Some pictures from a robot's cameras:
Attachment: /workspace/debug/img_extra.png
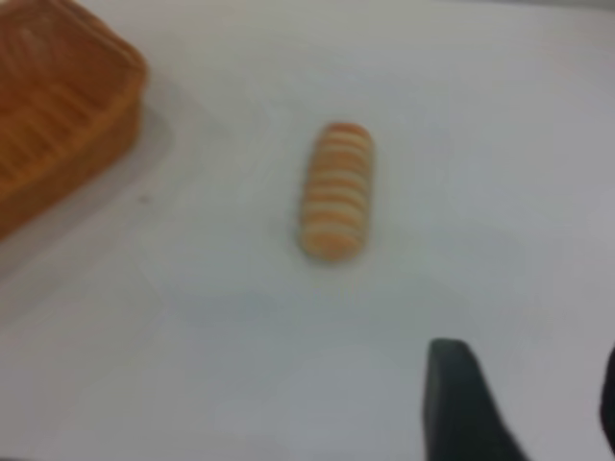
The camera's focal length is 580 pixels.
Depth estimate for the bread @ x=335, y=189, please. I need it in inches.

about 20.2 inches

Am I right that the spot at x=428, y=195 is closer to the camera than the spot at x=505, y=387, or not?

no

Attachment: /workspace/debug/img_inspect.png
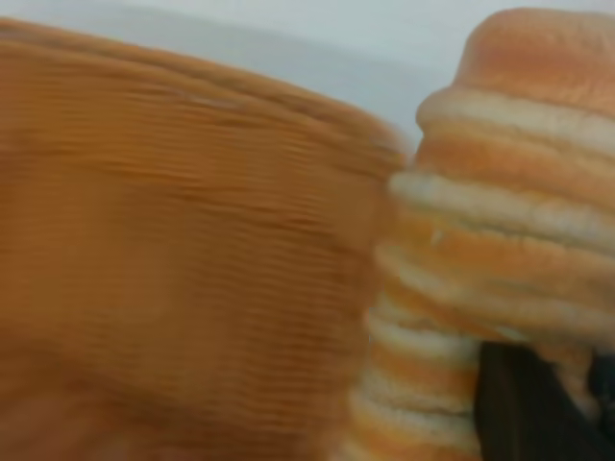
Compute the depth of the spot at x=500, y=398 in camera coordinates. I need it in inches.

about 4.0 inches

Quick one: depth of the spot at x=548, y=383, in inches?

about 4.1 inches

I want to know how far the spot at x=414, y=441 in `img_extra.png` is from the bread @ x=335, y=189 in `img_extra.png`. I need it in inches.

about 8.4 inches

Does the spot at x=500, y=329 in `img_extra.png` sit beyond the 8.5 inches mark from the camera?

yes

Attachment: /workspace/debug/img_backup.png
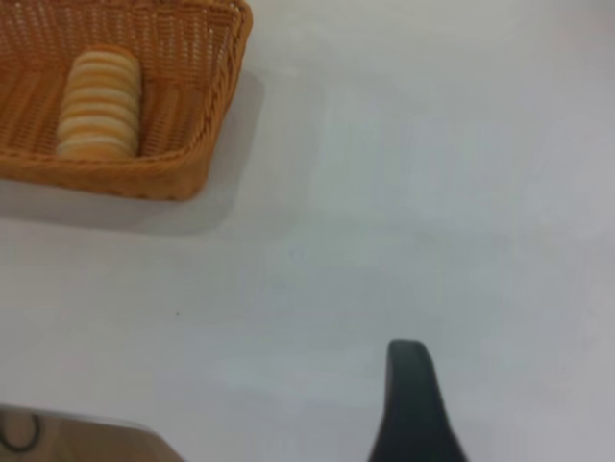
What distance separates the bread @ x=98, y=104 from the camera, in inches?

about 20.0 inches

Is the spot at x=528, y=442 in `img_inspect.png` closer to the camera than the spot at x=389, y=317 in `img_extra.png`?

yes

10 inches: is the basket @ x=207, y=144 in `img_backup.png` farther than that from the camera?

yes

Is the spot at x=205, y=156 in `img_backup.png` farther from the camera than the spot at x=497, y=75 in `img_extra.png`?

no

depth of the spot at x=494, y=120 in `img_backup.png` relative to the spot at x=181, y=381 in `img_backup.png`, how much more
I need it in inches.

about 5.2 inches

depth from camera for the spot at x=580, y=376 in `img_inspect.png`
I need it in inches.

about 4.5 inches

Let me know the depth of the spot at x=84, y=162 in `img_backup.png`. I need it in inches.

about 17.8 inches

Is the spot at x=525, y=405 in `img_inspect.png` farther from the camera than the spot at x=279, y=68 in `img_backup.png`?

no

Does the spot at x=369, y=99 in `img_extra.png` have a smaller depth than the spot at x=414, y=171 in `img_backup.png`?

no

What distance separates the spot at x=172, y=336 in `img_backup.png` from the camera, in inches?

about 17.7 inches

